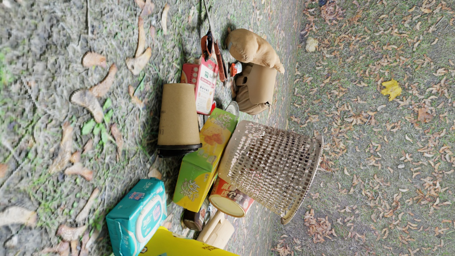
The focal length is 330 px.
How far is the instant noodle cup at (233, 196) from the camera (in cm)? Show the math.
Opposite edges: (211, 189), (247, 211)
Physical size parallel to the image plane ≈ 11.3 cm
Size in pixels = √((247 − 211)² + (211 − 189)²) = 42 px
Depth = focal length × physical size / size in pixels = 330 × 11.3 / 42 = 88.8 cm
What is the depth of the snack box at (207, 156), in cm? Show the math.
Opposite edges: (222, 110), (183, 207)
Physical size parallel to the image plane ≈ 25.3 cm
Size in pixels = √((222 − 183)² + (207 − 110)²) = 105 px
Depth = focal length × physical size / size in pixels = 330 × 25.3 / 105 = 79.5 cm
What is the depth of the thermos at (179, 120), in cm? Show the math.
Opposite edges: (171, 83), (180, 155)
Physical size parallel to the image plane ≈ 14.4 cm
Size in pixels = √((180 − 171)² + (155 − 83)²) = 73 px
Depth = focal length × physical size / size in pixels = 330 × 14.4 / 73 = 65.1 cm
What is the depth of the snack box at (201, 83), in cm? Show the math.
Opposite edges: (204, 57), (196, 110)
Physical size parallel to the image plane ≈ 12.6 cm
Size in pixels = √((204 − 196)² + (110 − 57)²) = 54 px
Depth = focal length × physical size / size in pixels = 330 × 12.6 / 54 = 77.0 cm
